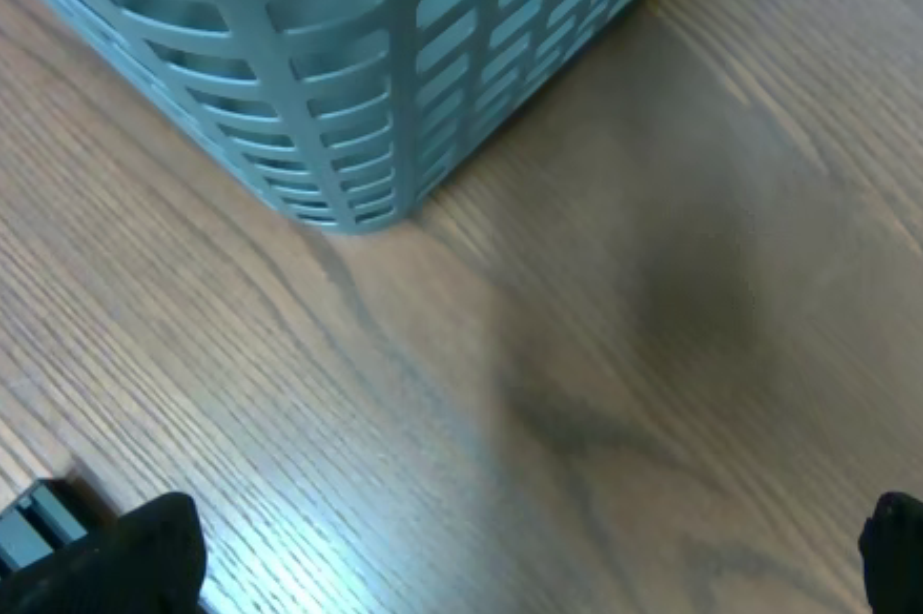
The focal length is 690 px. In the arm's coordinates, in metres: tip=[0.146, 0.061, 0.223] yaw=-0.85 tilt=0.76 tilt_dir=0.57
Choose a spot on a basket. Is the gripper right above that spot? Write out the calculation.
Basket: pixel (339, 41)
Where the gripper would land: (455, 514)
Gap right in the picture ≈ -0.038 m
Gap up in the picture ≈ 0.108 m
Picture right, in the arm's axes = (cos(yaw), sin(yaw)) = (cos(-0.85), sin(-0.85)) = (0.660, -0.751)
Picture up, in the arm's axes = (-sin(yaw), cos(yaw)) = (0.751, 0.660)
Move = gap right × picture right + gap up × picture up = -0.038 × (0.660, -0.751) + 0.108 × (0.751, 0.660) = (0.056, 0.100) m
New position = tip + move = (0.146, 0.061) + (0.056, 0.100) = (0.202, 0.161) m
Length of the move = √(0.056² + 0.100²) = 0.115 m
Lined up (within 0.02 m)? 0.115 ≥ 0.02, so no
